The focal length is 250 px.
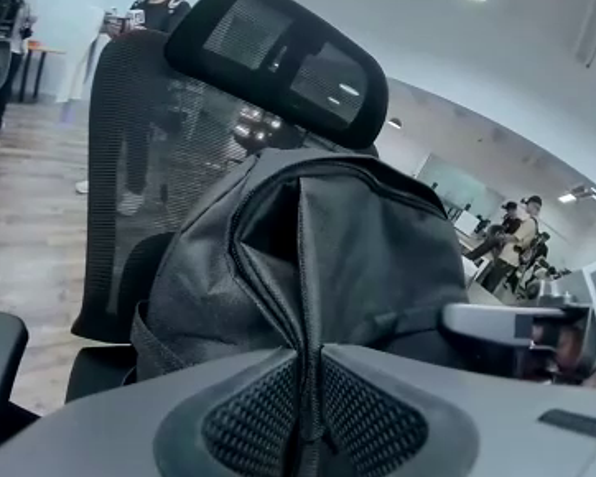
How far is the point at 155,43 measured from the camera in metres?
0.260

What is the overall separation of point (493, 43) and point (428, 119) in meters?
1.995

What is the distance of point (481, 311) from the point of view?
0.524 ft

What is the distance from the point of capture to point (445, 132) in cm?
385.9

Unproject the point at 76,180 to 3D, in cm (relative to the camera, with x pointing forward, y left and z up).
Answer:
(151.2, 170.0, 42.6)

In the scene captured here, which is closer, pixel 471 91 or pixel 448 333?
pixel 448 333

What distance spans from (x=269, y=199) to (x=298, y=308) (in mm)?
53

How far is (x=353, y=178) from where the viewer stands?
138 millimetres

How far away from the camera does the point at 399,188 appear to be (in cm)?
15.3

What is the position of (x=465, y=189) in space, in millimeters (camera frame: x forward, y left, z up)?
(3930, -3019, 853)

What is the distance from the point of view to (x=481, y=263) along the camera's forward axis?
2.423 m

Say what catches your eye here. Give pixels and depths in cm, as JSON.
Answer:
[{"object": "headrest", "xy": [275, 61], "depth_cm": 33.2}]

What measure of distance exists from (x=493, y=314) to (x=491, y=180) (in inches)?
189.43

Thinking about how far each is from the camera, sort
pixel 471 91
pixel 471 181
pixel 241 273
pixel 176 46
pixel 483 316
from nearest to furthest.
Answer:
1. pixel 241 273
2. pixel 483 316
3. pixel 176 46
4. pixel 471 91
5. pixel 471 181

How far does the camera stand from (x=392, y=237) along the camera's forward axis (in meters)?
0.158

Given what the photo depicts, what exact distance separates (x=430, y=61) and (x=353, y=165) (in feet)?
12.282

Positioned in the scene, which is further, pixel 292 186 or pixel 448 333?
pixel 448 333

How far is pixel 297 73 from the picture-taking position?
35.2cm
